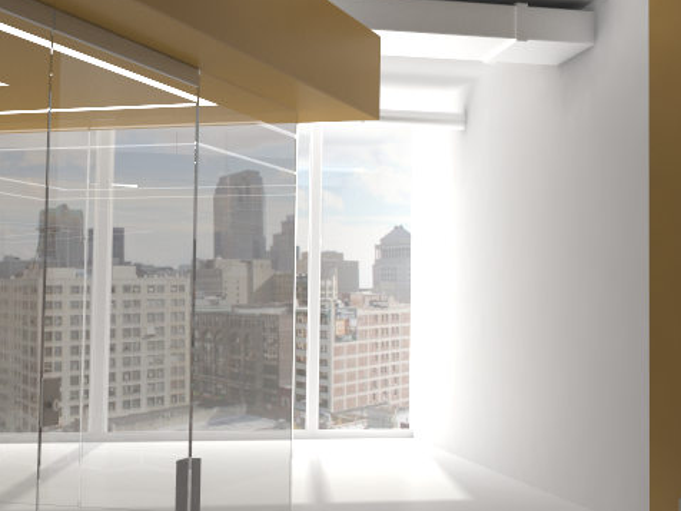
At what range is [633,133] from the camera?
33.6 feet

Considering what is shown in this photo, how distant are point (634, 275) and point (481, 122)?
485cm

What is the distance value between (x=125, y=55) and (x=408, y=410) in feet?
35.9

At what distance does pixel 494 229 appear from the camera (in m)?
14.1

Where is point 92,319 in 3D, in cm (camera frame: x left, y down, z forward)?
(138, 36, 721)

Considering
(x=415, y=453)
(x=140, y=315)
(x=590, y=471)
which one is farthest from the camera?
(x=415, y=453)

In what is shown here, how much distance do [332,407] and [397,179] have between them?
10.8 feet

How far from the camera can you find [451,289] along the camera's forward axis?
15824 millimetres

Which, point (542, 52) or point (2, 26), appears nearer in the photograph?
point (2, 26)

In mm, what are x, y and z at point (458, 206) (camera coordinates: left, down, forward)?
(-1458, -600, 15568)

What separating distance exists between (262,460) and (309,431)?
809 cm

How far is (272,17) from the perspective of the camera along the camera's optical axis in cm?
834

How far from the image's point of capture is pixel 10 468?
649 cm

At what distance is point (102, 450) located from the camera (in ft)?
24.0

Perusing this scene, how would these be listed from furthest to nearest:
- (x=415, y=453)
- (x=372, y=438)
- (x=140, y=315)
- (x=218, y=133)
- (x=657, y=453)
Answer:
(x=372, y=438) → (x=415, y=453) → (x=657, y=453) → (x=218, y=133) → (x=140, y=315)

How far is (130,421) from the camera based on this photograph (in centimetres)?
762

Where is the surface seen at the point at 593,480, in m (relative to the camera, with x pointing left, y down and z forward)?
(-2.20, 1.96, 10.98)

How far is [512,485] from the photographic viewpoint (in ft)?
41.4

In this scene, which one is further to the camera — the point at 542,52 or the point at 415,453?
the point at 415,453

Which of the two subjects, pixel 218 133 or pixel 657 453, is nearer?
pixel 218 133

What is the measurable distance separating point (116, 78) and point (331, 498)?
18.0 feet

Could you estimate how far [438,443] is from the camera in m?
16.3

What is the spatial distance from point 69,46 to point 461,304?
9023 millimetres
